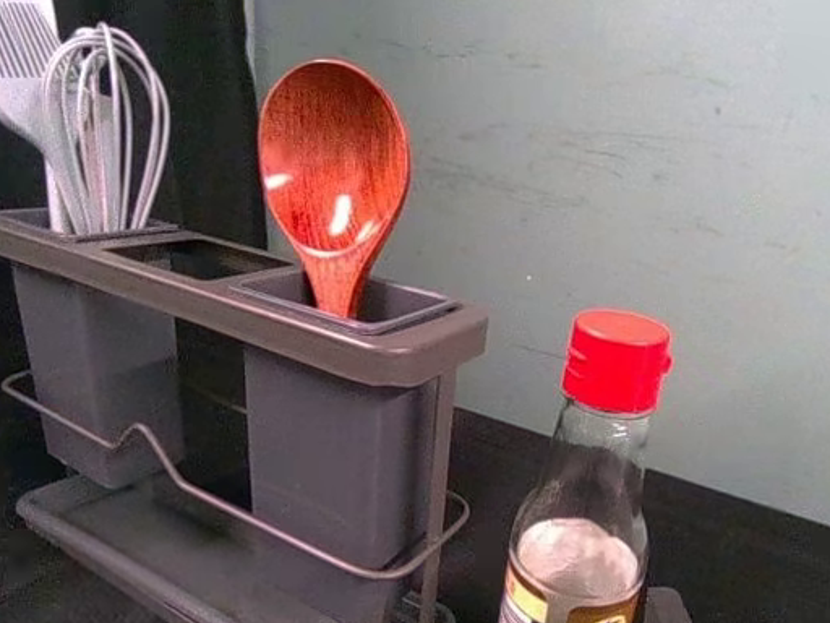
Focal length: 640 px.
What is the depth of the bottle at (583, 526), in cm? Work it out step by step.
Real span ≈ 4.3 cm
Endpoints: (516, 517), (646, 536)
Span in the image = sqrt((646 - 516)^2 + (536 - 517)^2) = 131 px
Depth = focal length * real span / span in the image = 640 * 4.3 / 131 = 21.0 cm
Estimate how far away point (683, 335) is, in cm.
72.5
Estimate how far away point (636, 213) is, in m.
0.706
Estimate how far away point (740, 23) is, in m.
0.601
